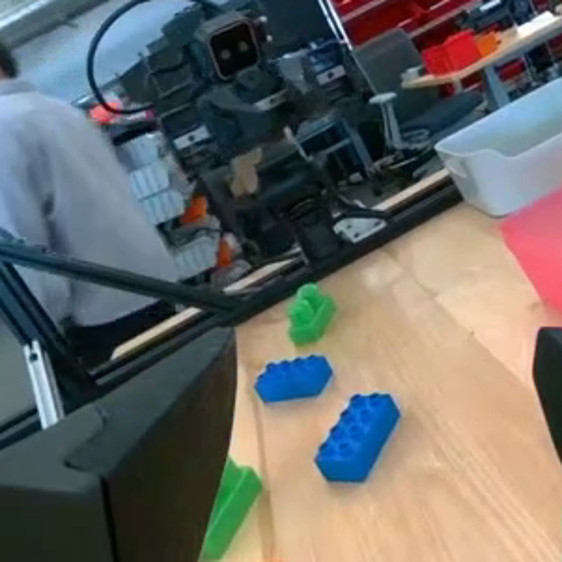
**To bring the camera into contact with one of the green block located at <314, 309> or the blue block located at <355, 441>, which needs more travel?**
The green block

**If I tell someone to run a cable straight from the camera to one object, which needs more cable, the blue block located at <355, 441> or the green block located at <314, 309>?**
The green block

